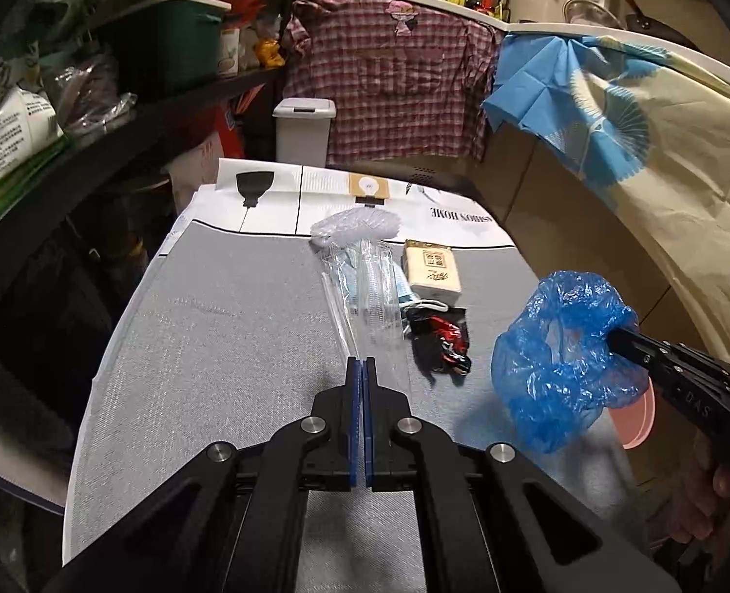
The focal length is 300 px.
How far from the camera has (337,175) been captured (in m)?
0.40

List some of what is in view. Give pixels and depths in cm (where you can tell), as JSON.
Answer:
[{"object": "black-and-red wrapper", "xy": [440, 339], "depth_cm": 23.6}, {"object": "plaid shirt", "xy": [391, 105], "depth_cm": 95.5}, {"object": "grey table", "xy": [225, 344], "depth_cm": 22.1}, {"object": "clear plastic wrapper", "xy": [372, 295]}, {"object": "tan tissue pack", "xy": [432, 271], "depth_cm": 29.3}, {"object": "blue face mask", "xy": [403, 293]}]

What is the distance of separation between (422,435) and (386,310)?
86 mm

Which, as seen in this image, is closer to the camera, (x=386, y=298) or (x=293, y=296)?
(x=386, y=298)

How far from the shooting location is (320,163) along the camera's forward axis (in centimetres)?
93.8

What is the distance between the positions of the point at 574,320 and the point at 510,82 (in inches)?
34.08

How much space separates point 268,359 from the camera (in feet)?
0.72

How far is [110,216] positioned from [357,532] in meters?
0.54

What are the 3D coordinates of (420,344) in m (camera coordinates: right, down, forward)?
(0.047, 0.040, 0.246)

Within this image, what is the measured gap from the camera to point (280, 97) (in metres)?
0.89

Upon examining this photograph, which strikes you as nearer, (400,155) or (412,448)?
(412,448)

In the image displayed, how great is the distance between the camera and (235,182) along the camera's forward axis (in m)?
0.38

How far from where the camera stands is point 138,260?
34.8cm

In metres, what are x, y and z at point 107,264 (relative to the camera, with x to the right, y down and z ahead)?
(-0.380, -0.044, 0.320)

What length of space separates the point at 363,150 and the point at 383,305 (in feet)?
3.58

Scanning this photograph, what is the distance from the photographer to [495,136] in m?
0.95

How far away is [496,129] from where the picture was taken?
92.5 cm

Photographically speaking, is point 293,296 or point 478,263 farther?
point 478,263
